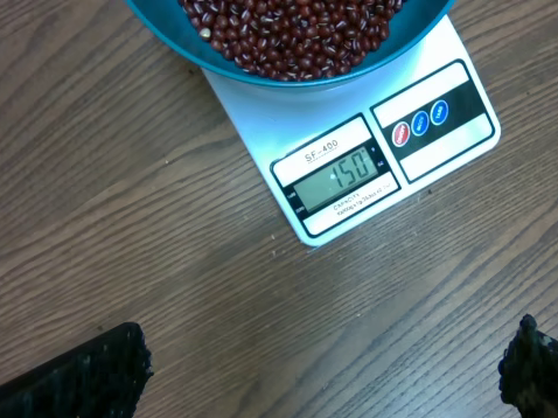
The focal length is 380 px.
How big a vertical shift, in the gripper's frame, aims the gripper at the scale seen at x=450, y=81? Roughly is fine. Up: 0.04 m
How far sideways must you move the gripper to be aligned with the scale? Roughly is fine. Right: 0.07 m
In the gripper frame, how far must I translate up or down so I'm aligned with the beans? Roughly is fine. Up: 0.07 m
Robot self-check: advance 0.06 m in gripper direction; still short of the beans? Yes
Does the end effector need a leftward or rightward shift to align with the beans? Left
